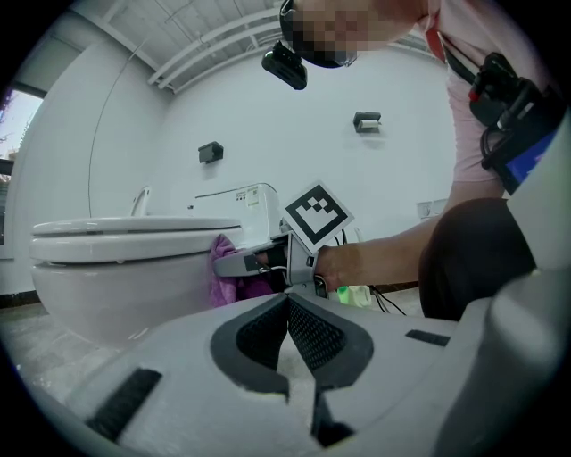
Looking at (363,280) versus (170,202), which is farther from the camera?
(170,202)

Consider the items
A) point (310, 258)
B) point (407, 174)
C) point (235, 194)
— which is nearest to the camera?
point (310, 258)

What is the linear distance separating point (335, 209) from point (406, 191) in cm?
88.5

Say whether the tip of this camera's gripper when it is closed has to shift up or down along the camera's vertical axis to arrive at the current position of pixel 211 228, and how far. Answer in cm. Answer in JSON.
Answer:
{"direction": "up", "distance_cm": 5.3}

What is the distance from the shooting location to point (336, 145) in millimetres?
746

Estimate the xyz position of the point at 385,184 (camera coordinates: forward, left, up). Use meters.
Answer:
(0.686, -0.607, 0.264)

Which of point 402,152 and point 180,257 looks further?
point 402,152

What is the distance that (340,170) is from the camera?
0.743 metres

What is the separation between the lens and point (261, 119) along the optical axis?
851 mm

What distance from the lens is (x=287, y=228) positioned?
6.07 inches

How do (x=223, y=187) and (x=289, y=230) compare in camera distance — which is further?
(x=223, y=187)

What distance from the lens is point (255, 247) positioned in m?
0.161

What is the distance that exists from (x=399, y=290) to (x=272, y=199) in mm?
900

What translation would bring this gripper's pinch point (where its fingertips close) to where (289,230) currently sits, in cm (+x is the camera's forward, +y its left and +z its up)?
(3.9, 0.4, 5.0)

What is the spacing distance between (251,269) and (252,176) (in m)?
0.821

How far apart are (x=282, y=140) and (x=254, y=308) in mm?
977

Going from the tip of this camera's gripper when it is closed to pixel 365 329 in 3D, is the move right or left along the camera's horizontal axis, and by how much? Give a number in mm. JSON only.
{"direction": "right", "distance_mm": 34}

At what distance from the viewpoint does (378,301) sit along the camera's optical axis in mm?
582

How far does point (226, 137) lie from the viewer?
0.914 meters

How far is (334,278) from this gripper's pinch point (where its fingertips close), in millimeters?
79

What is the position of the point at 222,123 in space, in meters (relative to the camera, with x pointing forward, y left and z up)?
(0.929, 0.544, 0.901)

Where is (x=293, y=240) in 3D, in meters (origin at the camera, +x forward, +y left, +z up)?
(0.145, -0.008, -0.014)

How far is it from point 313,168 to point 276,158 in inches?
10.03

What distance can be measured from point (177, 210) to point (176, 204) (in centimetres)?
6.1

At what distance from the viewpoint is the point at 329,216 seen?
0.145m

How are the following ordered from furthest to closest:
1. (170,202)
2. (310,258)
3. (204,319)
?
1. (170,202)
2. (310,258)
3. (204,319)

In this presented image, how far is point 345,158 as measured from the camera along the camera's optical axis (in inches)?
28.99
